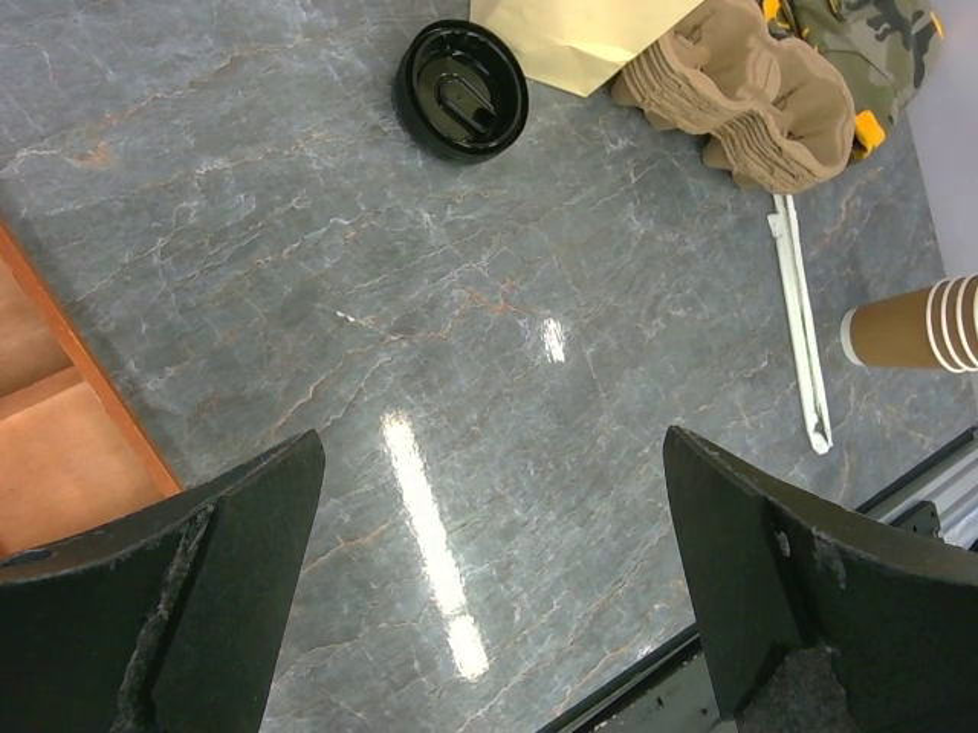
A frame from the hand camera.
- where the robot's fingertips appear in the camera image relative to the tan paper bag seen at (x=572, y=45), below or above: Below.
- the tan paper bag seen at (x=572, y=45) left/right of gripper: Right.
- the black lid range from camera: 41.0 centimeters.
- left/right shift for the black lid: Left 2.3 centimeters.
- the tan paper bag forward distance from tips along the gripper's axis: 35.6 centimeters.
